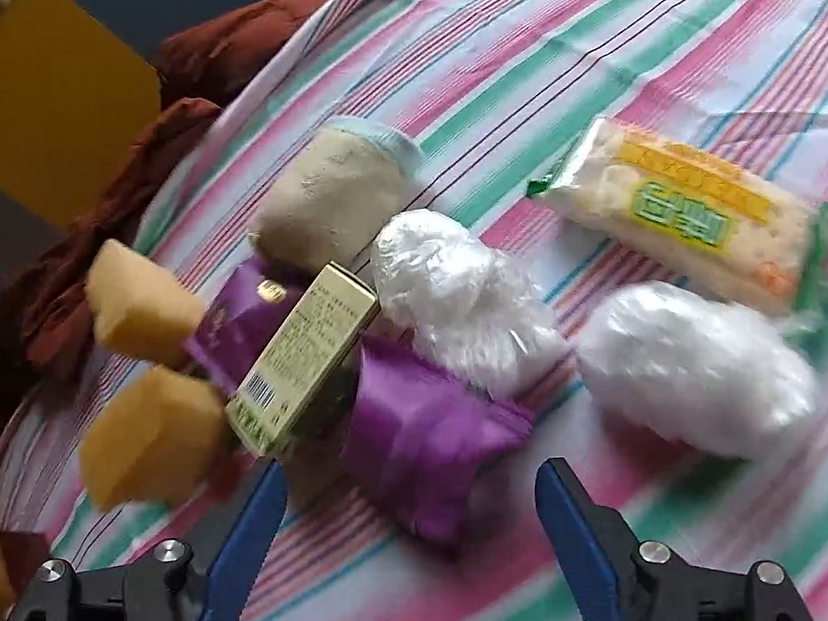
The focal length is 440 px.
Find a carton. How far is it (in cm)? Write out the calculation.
Position in the image: (305, 361)
Opposite edges: (244, 445), (355, 276)
Apparent size = sqrt((355 - 244)^2 + (445 - 276)^2) = 202 px
Real size ≈ 7.4 cm
Distance from the camera = focal length * real size / apparent size = 440 * 7.4 / 202 = 16.1 cm
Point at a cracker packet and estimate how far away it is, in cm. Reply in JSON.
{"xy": [689, 212], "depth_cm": 11.5}
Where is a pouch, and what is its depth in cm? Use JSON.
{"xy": [426, 446], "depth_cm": 11.5}
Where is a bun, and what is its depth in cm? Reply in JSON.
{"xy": [334, 190], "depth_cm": 16.1}
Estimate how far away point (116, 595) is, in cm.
6.1
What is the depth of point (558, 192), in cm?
14.0
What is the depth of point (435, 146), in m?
0.20
